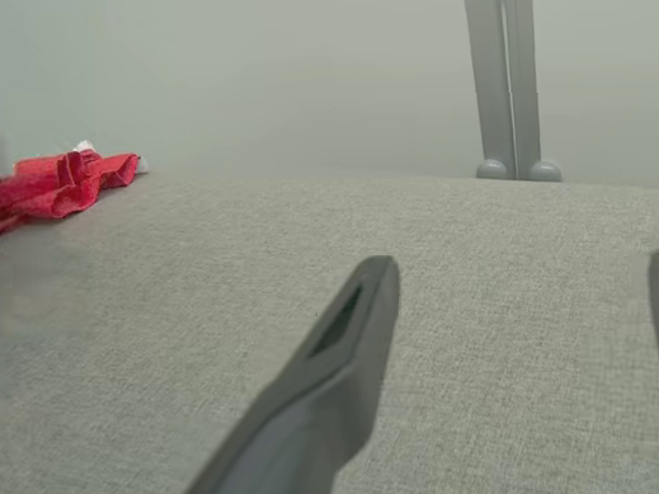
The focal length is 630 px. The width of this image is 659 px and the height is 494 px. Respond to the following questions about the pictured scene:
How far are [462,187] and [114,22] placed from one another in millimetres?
658

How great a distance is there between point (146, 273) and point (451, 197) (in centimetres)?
18.4

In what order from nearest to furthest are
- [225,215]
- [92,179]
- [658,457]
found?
[658,457], [225,215], [92,179]

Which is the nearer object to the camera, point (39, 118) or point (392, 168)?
point (392, 168)

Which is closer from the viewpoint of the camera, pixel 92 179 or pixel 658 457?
pixel 658 457

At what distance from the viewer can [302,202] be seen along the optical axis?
1.433 feet

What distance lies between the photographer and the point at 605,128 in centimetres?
63.7

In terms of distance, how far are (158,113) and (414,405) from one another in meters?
0.795

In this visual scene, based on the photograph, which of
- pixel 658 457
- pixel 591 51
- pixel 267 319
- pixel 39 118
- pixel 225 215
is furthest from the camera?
pixel 39 118

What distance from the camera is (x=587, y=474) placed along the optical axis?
20.2 centimetres

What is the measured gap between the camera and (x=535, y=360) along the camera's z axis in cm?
25.1

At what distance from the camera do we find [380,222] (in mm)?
388

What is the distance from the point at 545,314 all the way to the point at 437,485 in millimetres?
96

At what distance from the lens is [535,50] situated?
0.631m

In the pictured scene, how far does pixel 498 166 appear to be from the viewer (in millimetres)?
731

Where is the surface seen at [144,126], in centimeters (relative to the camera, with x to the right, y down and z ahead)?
(-25.7, -17.4, 98.2)

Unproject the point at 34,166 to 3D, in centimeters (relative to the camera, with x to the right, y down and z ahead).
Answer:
(-20.7, -5.9, 51.5)

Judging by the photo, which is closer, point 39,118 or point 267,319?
point 267,319

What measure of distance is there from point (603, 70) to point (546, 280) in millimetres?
410

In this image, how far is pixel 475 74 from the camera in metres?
0.684

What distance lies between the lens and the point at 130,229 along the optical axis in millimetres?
454

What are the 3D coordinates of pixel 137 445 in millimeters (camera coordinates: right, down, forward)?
(-73, 78, 275)

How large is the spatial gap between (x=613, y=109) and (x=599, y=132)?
0.102 ft
